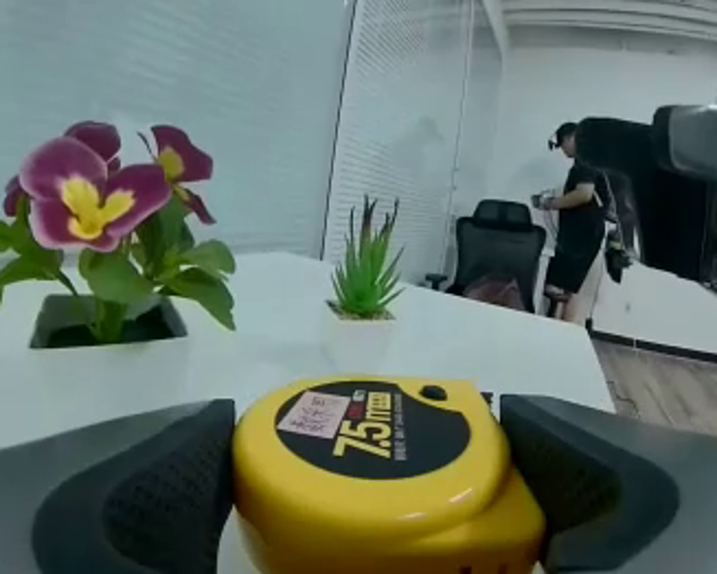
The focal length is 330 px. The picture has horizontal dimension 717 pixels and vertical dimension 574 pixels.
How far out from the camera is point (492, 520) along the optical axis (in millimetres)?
74

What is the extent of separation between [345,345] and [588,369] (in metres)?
0.247

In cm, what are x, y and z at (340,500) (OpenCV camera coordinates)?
(-0.4, 5.1, 7.4)

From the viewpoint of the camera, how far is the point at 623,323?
239.7cm

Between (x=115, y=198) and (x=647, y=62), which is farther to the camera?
(x=647, y=62)

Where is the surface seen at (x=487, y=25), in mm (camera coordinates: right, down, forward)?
(887, -1780, 1747)

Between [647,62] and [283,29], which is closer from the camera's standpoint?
[283,29]

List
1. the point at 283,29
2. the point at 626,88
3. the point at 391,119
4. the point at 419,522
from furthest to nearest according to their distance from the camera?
1. the point at 626,88
2. the point at 391,119
3. the point at 283,29
4. the point at 419,522

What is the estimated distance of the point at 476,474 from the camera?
78 millimetres

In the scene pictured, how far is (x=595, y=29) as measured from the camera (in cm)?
197.3

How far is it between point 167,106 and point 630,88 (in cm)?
329.8

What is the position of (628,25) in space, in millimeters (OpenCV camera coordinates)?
(2105, -1969, 1616)

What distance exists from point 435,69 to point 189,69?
1121 millimetres

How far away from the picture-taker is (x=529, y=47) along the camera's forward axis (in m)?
2.260

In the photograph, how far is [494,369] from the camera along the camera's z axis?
28.9 centimetres

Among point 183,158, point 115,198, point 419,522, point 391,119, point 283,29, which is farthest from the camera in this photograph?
point 391,119

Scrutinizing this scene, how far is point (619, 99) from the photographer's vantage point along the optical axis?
2.031 metres

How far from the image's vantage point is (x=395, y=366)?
27.6 centimetres

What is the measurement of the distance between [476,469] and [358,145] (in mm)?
914

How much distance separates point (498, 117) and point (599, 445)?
3.050 meters

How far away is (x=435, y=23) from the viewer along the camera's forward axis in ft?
3.598

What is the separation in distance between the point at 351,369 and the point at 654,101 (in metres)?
3.349

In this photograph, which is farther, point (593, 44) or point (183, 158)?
point (593, 44)
